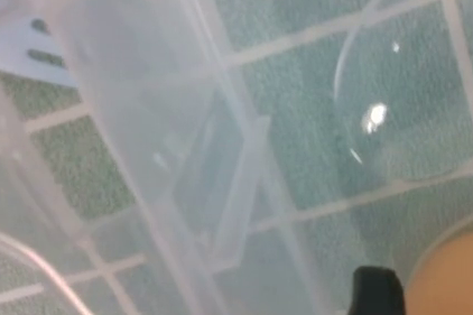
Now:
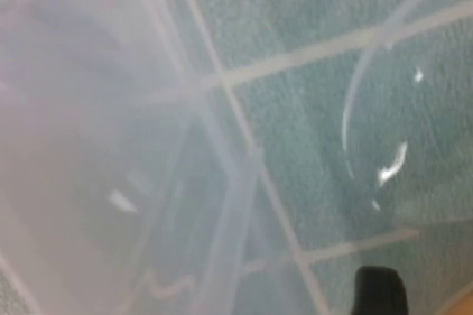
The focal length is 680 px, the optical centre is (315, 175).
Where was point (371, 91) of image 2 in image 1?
[339, 72]
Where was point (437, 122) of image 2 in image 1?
[393, 98]
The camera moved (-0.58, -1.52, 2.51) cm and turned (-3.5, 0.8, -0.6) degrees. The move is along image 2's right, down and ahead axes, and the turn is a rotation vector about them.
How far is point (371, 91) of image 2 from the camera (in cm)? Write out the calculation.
Match in image 1: (339, 72)
Lens distortion: small
Corrected for the turn = (339, 72) rotated by (3.5, -0.8, 0.6) degrees = (331, 29)
Disparity in y = 29 - 91 = -62 px
Pixels from centre = 29 - 175 = -146 px
Depth = (focal length × move down - pixels from centre × move ahead) / disparity = (680 × (-1.52) - (-146) × 2.51) / (-62) = (-1033.6 - (-366.46)) / (-62) = -667.14 / (-62) = 10.8 cm
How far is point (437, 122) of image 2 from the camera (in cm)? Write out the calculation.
Match in image 1: (393, 98)
Lens distortion: small
Corrected for the turn = (393, 98) rotated by (3.5, -0.8, 0.6) degrees = (385, 57)
Disparity in y = 57 - 122 = -65 px
Pixels from centre = 57 - 175 = -118 px
Depth = (focal length × move down - pixels from centre × move ahead) / disparity = (680 × (-1.52) - (-118) × 2.51) / (-65) = (-1033.6 - (-296.18)) / (-65) = -737.42 / (-65) = 11.3 cm
